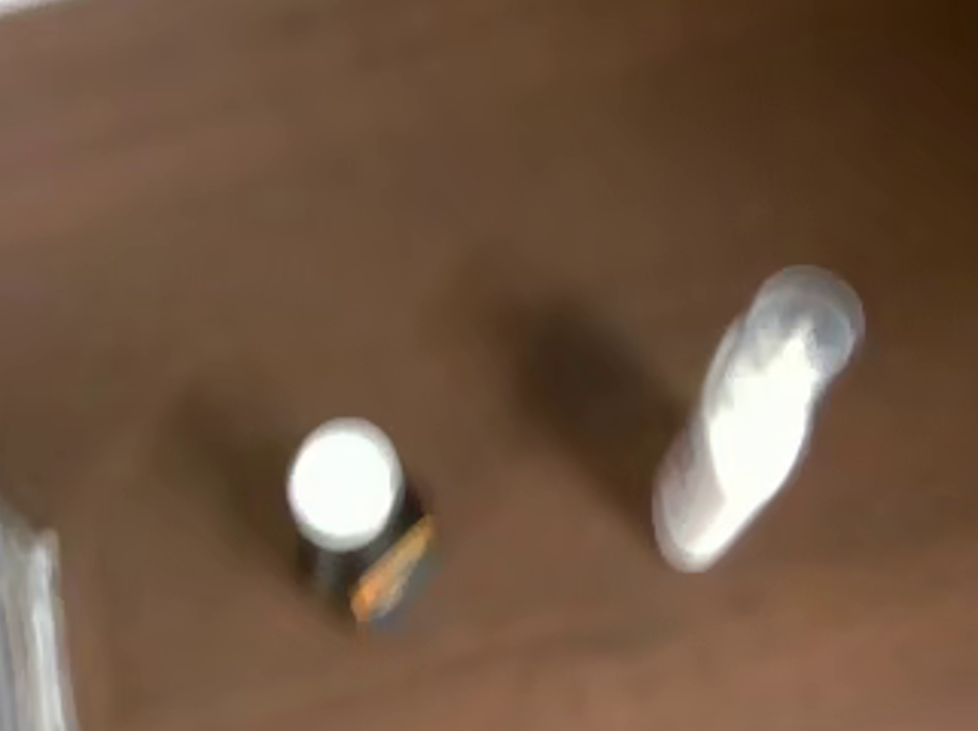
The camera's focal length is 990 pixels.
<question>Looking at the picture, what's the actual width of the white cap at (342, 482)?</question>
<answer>0.033 m</answer>
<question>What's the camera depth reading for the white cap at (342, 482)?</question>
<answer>0.294 m</answer>
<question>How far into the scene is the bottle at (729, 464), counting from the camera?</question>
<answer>0.309 m</answer>
